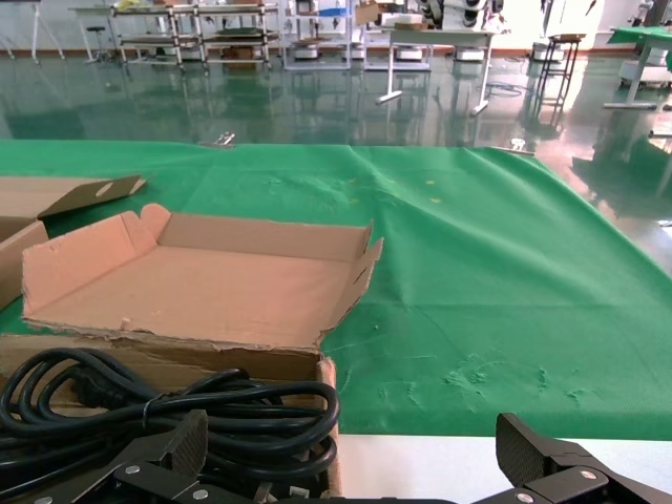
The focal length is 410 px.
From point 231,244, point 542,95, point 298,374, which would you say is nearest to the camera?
point 298,374

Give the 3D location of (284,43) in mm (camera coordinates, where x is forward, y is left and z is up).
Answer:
(4519, 597, 2326)

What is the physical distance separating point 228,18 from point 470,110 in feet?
10.22

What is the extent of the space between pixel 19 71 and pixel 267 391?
596.9 centimetres

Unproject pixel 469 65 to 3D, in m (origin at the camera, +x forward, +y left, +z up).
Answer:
(4.266, -1.376, 1.967)

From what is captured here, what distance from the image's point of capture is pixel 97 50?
190.22 inches

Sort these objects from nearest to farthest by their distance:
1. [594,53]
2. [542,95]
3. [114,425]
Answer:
[114,425] < [542,95] < [594,53]

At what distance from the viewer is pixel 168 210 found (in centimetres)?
52.2

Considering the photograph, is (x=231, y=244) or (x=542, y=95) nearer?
(x=231, y=244)

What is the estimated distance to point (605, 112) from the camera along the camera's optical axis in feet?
10.16

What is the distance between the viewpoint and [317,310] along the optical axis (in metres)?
0.32

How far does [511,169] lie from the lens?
23.61 inches

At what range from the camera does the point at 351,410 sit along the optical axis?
271 mm

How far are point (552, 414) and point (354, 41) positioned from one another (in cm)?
497.5

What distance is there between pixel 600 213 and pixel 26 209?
0.65 meters

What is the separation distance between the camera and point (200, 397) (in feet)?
0.71

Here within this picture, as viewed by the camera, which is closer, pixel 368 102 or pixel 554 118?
pixel 554 118

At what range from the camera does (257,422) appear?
0.20m

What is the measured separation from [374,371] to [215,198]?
1.151ft

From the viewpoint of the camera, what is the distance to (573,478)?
0.317 ft

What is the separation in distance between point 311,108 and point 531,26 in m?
2.43

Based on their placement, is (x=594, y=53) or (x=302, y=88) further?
(x=594, y=53)

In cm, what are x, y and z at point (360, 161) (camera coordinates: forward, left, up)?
(64.3, -3.5, 14.5)
